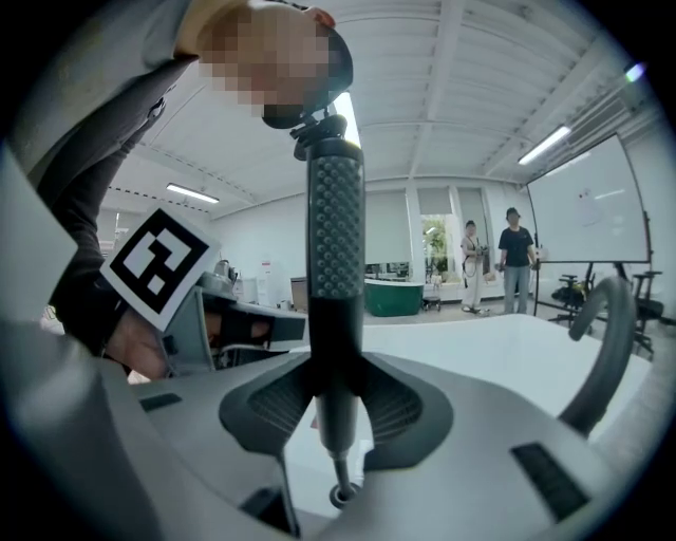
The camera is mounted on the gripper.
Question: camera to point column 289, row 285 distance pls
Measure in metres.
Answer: 3.571 metres

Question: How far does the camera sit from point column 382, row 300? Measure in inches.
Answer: 98.6 inches

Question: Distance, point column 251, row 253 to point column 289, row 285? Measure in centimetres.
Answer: 135.3 centimetres

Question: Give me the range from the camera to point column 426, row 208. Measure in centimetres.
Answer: 299.6 centimetres

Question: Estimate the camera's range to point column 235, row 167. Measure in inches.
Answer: 89.0 inches

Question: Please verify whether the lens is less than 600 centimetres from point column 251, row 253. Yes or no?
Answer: Yes

